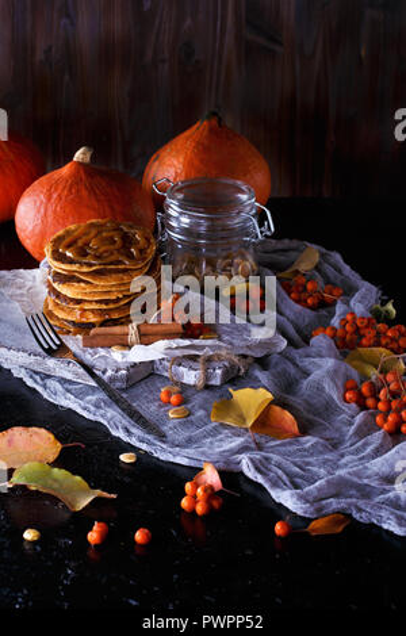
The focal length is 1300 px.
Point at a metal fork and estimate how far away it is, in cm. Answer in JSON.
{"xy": [66, 353], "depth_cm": 130.3}
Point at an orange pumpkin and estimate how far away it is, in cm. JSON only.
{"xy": [79, 202], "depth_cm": 150.2}
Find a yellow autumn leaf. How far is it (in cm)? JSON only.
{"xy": [57, 485], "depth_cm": 114.1}
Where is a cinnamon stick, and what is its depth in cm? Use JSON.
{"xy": [122, 340], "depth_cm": 130.9}
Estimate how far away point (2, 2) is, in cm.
173.8
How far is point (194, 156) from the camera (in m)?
1.610
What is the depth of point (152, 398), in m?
1.274
